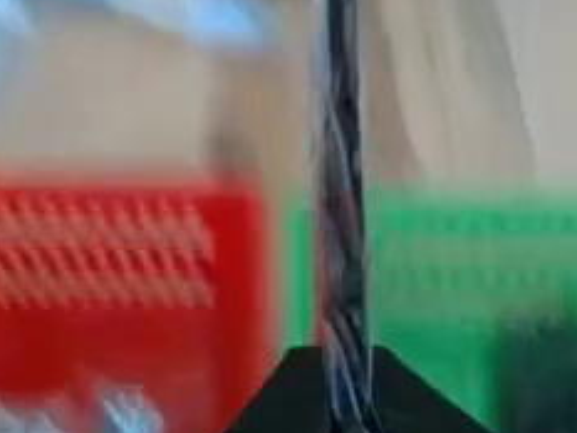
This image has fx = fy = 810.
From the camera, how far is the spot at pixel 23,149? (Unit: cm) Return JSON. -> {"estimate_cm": 31.4}
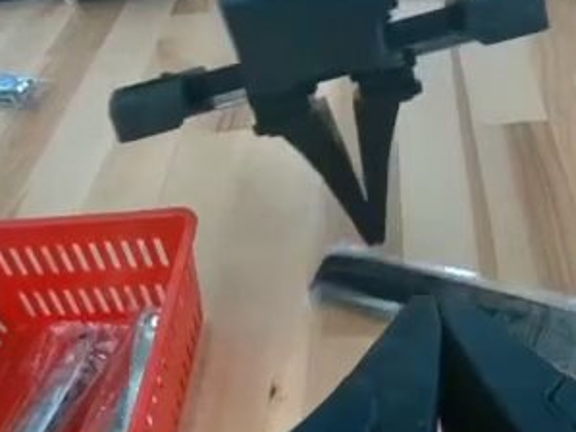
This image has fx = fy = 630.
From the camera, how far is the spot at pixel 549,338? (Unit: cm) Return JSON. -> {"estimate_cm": 24.2}
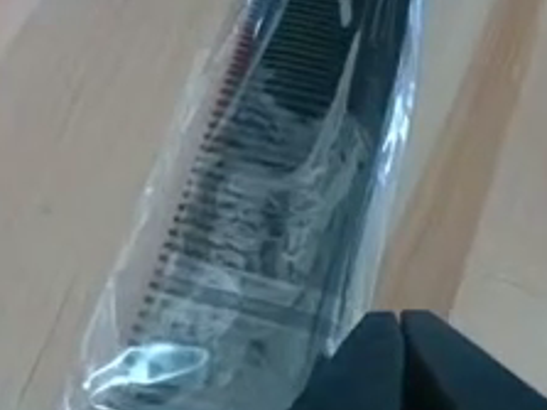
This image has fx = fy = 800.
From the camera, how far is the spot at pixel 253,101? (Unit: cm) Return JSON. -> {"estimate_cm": 14.0}
